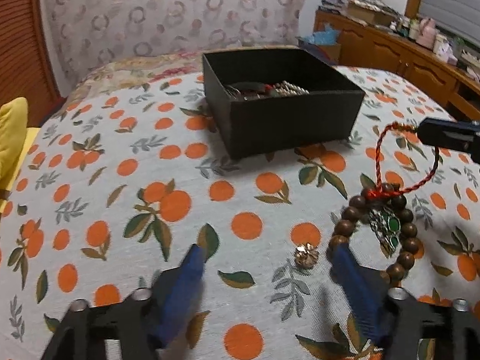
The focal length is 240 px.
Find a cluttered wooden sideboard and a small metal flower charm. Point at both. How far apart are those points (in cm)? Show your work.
Cluttered wooden sideboard: pixel (366, 46), depth ≈ 144.0 cm
Small metal flower charm: pixel (307, 255), depth ≈ 14.2 cm
Difference in the image plane ≈ 131.4 cm
Depth difference = 144.0 − 14.2 = 129.8 cm
Total distance = √(difference in the image plane² + depth difference²) = √(131.4² + 129.8²) = 184.7 cm
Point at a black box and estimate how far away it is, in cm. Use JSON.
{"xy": [268, 124], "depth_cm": 18.1}
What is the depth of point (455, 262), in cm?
14.6
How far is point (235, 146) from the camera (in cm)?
18.7
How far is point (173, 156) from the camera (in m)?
0.195
